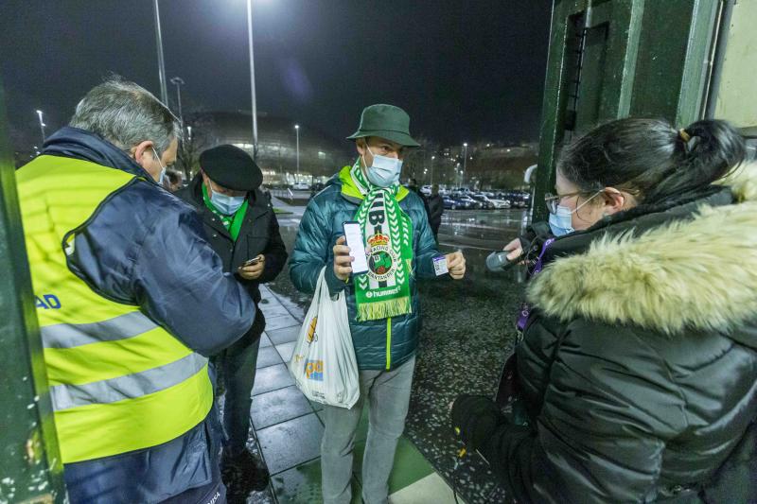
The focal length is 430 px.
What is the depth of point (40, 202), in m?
0.983
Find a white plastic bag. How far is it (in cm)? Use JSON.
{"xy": [325, 352], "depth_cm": 154.1}
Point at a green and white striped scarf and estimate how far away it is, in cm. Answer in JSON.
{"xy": [382, 252], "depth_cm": 163.9}
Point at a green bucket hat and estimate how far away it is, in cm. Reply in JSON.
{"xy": [385, 125], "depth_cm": 167.4}
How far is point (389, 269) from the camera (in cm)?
164.3
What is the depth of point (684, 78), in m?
1.495
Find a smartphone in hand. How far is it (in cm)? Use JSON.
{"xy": [356, 246], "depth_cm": 146.5}
